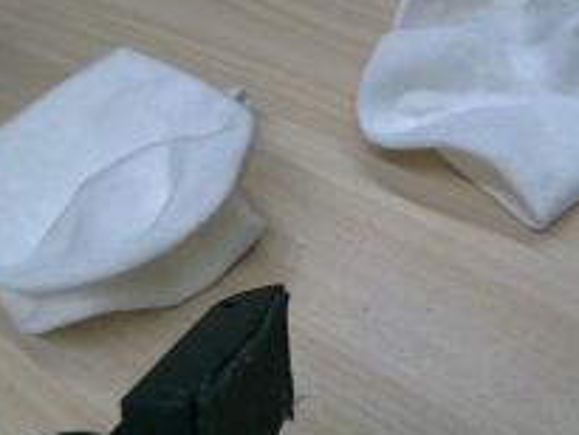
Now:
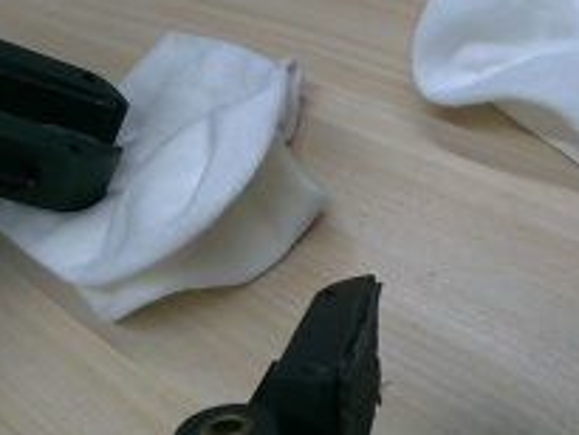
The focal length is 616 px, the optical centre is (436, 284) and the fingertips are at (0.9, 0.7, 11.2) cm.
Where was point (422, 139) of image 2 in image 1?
[362, 177]
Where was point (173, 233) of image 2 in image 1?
[133, 251]
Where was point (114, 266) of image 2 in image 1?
[56, 275]
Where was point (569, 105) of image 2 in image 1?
[502, 156]
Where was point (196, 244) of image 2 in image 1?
[151, 264]
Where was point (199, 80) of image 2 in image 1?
[155, 103]
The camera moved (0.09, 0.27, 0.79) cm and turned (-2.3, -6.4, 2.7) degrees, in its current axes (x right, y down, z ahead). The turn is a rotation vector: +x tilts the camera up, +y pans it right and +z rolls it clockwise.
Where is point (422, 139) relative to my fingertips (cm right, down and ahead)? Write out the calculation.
Same point in image 1: (362, 177)
Lens distortion: small
With the camera's turn undone = (362, 177) rotated by (2.3, 6.4, -2.7) degrees = (425, 154)
Disparity in y = 154 − 139 = 15 px
Pixels from centre = 154 − 284 = -130 px
Depth = (focal length × move down − pixels from centre × move ahead) ÷ disparity = (616 × 0.27 − (-130) × 0.79) ÷ 15 = (166.32 − (-102.7)) ÷ 15 = 269.02 ÷ 15 = 17.9 cm
Right of the camera = (x − centre x) × depth ÷ focal length = (422 − 436) × 17.9 ÷ 616 = -0.4 cm
Down from the camera = (y − centre y) × depth ÷ focal length = (139 − 284) × 17.9 ÷ 616 = -4.2 cm
Offset = (right, down, depth) − fingertips = (-0.4, -4.2, 17.9) − (0.9, 0.7, 11.2) = (-1.3, -4.9, 6.7) cm
Would closing now pinch that exact spot? no
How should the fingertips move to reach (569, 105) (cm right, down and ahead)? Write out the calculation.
Same point in image 1: (502, 156)
Lens distortion: small
With the camera's turn undone = (502, 156) rotated by (2.3, 6.4, -2.7) degrees = (567, 123)
Disparity in y = 123 − 105 = 18 px
Pixels from centre = 123 − 284 = -161 px
Depth = (focal length × move down − pixels from centre × move ahead) ÷ disparity = (616 × 0.27 − (-161) × 0.79) ÷ 18 = (166.32 − (-127.19)) ÷ 18 = 293.51 ÷ 18 = 16.3 cm
Right of the camera = (x − centre x) × depth ÷ focal length = (569 − 436) × 16.3 ÷ 616 = 3.5 cm
Down from the camera = (y − centre y) × depth ÷ focal length = (105 − 284) × 16.3 ÷ 616 = -4.7 cm
Offset = (right, down, depth) − fingertips = (3.5, -4.7, 16.3) − (0.9, 0.7, 11.2) = (2.6, -5.4, 5.1) cm
Would closing now pinch that exact spot? no
